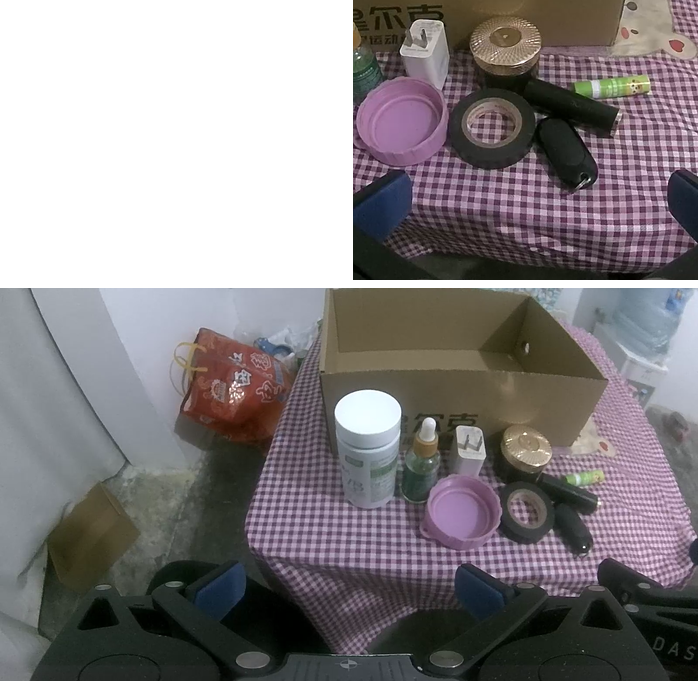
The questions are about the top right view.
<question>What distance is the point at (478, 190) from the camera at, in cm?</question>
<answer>26.5</answer>
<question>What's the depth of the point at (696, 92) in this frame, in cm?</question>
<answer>30.6</answer>
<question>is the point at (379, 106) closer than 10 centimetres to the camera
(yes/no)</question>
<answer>no</answer>
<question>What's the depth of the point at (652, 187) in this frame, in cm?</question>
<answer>26.3</answer>
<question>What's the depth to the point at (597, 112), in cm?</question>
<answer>27.5</answer>
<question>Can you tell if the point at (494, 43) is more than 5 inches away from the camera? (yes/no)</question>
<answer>yes</answer>
